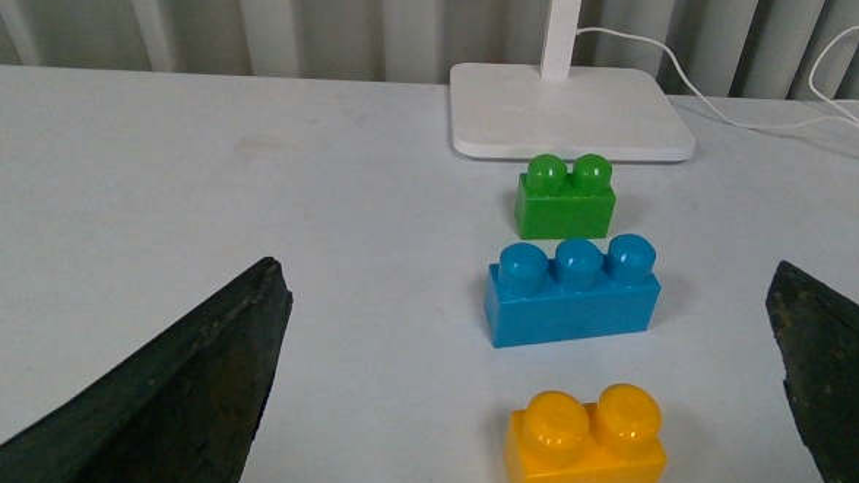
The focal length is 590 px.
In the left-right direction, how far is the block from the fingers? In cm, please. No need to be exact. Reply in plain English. Laterally, the block lies away from the gripper tips by 4 cm to the right.
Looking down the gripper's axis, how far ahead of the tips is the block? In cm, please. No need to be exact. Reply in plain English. The fingertips would come level with the block after a forward move of 7 cm.
